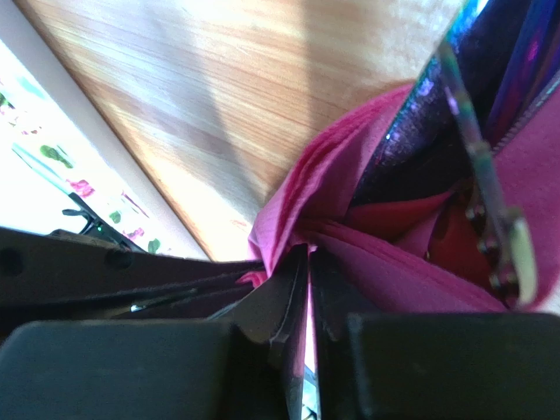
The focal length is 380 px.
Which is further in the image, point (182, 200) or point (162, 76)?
point (182, 200)

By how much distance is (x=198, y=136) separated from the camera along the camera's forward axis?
15.3cm

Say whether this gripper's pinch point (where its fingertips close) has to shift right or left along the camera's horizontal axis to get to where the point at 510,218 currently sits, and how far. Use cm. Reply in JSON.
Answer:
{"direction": "right", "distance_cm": 3.4}

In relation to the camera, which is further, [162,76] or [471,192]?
[162,76]

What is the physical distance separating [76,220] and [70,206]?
1.02 inches

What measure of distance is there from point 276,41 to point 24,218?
2.962 feet

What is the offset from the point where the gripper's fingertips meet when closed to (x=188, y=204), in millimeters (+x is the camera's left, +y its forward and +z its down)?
(68, 91, -20)

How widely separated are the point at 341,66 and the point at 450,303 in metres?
0.060

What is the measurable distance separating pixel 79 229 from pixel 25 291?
0.574m

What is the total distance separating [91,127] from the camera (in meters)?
0.210

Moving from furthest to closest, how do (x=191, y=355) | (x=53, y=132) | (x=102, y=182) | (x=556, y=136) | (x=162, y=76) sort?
(x=102, y=182), (x=53, y=132), (x=162, y=76), (x=556, y=136), (x=191, y=355)

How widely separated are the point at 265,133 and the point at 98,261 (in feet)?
0.218

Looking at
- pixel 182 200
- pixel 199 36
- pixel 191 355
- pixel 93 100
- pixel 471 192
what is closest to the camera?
pixel 191 355

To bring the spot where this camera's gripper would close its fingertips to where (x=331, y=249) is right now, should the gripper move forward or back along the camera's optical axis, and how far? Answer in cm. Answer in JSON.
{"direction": "back", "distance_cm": 3.3}

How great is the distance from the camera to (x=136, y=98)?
165 mm

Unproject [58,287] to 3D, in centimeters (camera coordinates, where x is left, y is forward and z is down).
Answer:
(6.2, 11.0, 2.2)

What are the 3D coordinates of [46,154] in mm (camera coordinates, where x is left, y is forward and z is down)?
(234, 397, -56)

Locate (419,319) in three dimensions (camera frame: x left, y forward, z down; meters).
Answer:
(-0.012, 0.033, 0.010)

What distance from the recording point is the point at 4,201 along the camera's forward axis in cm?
77.4

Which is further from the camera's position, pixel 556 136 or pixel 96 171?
pixel 96 171

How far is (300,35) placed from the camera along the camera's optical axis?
3.14 inches

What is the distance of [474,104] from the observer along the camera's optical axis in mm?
64

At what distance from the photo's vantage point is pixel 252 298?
92mm

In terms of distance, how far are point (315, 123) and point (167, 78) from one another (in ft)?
0.208

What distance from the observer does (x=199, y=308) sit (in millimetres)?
143

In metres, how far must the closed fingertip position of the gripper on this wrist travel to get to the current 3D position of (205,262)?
0.041

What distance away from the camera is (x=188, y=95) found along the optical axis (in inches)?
5.22
